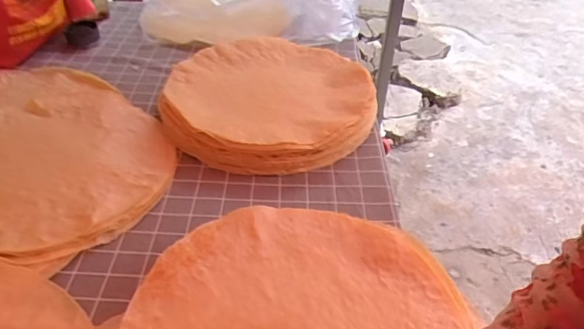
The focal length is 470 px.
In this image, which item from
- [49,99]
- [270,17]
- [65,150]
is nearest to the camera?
[65,150]

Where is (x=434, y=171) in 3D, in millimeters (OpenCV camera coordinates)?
(560, 27, 1850)

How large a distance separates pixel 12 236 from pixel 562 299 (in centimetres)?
59.1

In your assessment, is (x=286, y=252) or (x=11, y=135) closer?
(x=286, y=252)

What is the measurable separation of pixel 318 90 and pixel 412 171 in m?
1.109

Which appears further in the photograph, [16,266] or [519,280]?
[519,280]

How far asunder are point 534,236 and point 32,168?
154.2 centimetres

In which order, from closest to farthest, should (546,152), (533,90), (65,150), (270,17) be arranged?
(65,150) → (270,17) → (546,152) → (533,90)

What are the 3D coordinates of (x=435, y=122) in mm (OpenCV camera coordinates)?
(633, -184, 2075)

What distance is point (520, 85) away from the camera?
2.359m

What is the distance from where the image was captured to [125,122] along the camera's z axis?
2.572 ft

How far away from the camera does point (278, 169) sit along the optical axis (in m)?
0.700

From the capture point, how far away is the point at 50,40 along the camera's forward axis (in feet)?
3.334

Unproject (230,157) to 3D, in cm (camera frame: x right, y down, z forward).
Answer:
(-9.0, -1.0, 69.5)

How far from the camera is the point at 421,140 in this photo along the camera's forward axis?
1984 millimetres

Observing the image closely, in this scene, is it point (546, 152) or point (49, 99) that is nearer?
point (49, 99)

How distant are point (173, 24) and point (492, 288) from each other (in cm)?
118.7

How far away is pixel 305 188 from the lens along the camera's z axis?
688mm

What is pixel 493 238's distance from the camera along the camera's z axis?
5.231 ft

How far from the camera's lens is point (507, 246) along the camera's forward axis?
1573mm

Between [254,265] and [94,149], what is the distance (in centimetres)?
33.7

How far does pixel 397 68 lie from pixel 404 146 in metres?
0.534

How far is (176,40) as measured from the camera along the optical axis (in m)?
1.085
